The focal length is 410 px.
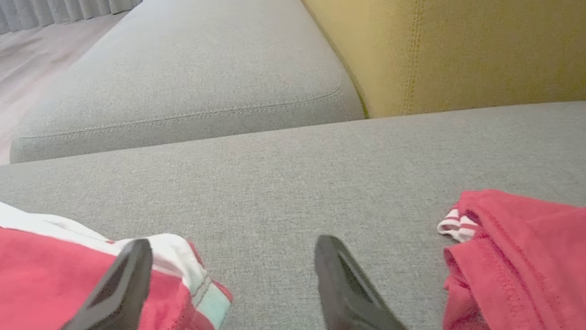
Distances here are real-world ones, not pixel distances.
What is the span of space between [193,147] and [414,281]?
0.254 meters

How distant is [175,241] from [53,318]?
0.068 meters

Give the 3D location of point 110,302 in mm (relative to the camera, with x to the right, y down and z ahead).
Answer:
(-38, 28, 77)

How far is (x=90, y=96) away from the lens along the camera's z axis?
615 millimetres

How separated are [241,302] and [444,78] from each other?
0.417 m

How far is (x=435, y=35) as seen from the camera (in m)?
0.510

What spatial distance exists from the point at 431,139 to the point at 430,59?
0.189m

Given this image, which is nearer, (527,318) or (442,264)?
(527,318)

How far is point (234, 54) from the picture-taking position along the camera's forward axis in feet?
2.278

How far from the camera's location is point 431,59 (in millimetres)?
524

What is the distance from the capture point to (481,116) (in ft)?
1.385

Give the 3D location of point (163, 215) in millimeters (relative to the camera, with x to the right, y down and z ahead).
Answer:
(-95, 36, 285)

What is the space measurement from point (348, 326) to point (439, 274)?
16.5 centimetres

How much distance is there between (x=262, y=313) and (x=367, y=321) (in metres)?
0.139

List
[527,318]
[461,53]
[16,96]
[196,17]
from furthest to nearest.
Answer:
[16,96]
[196,17]
[461,53]
[527,318]

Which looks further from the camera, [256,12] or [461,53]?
[256,12]

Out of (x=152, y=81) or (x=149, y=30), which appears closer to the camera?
(x=152, y=81)

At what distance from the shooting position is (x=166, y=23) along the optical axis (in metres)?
0.951

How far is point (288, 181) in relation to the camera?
31.7cm

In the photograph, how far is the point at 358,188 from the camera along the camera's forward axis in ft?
0.995

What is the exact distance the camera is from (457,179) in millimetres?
309

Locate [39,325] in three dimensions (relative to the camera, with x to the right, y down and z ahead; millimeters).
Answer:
(-112, 70, 157)

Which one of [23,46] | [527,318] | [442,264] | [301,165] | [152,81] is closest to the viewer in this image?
[527,318]
